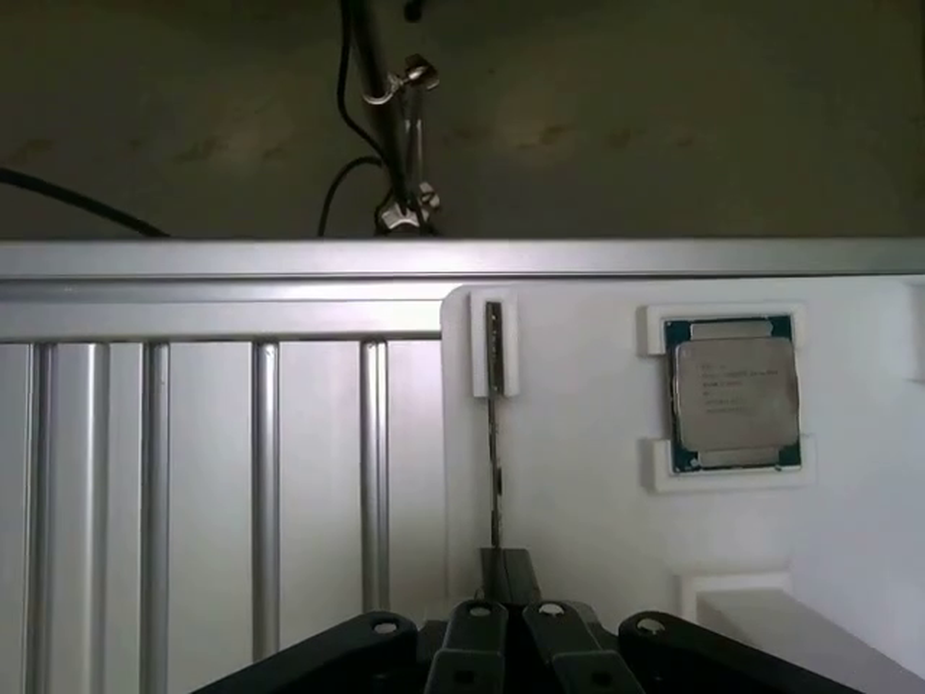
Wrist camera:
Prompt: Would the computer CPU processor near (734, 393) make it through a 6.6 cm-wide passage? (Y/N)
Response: Y

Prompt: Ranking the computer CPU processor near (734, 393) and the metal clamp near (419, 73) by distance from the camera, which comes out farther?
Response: The metal clamp

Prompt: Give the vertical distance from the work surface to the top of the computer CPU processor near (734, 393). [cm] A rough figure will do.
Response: Approx. 2 cm

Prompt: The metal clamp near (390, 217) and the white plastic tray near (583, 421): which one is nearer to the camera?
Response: The white plastic tray

